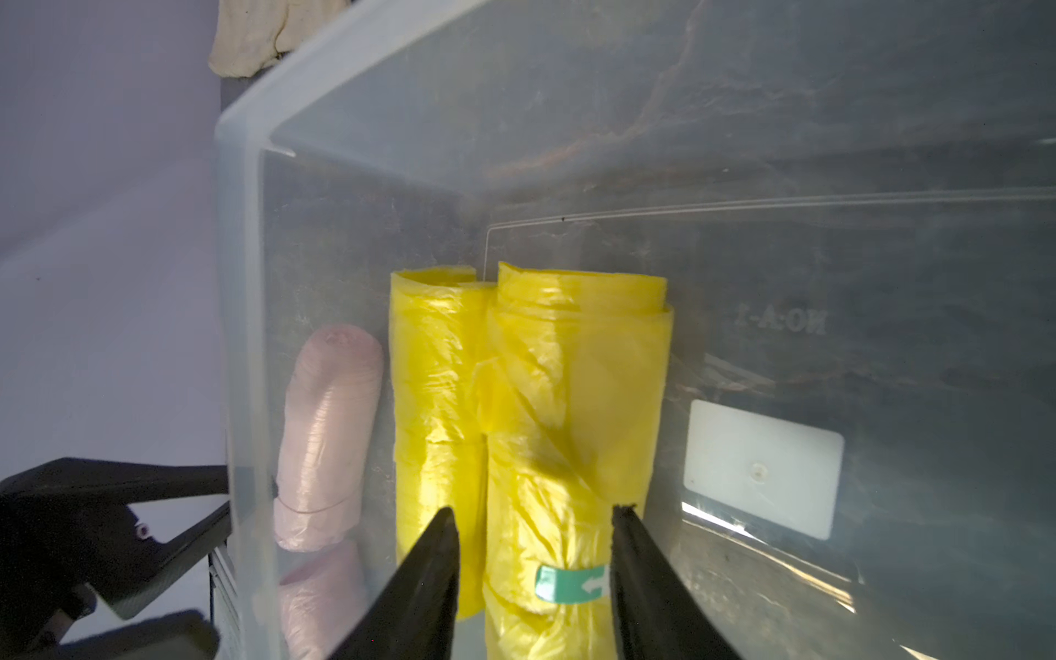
> which one is more distant the yellow roll located at 573,377 or the pink roll located at 335,383
The pink roll.
> length the pink roll located at 335,383 please
13.9cm.
